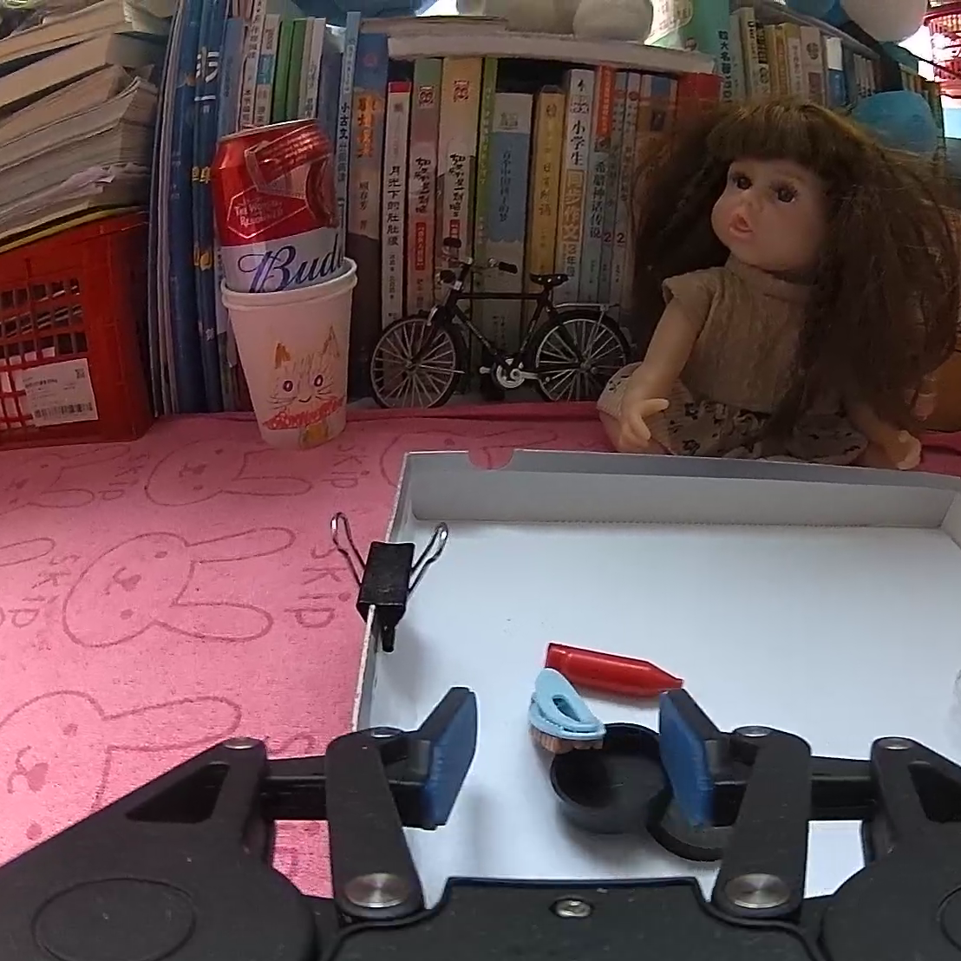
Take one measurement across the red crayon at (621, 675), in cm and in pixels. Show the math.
True size: about 4.6 cm
Endpoints: (543, 661), (680, 687)
Size in pixels = sqrt((680 - 543)^2 + (687 - 661)^2) = 139 px
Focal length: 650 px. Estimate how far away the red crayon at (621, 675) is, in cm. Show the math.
Distance = focal length * true size / size in pixels = 650 * 4.6 / 139 = 21.5 cm
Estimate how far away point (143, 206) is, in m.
0.300
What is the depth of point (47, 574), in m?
0.228
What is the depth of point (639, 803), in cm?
16.4
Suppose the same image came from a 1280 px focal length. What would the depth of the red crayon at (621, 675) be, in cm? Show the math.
Distance = focal length * true size / size in pixels = 1280 * 4.6 / 139 = 42.4 cm
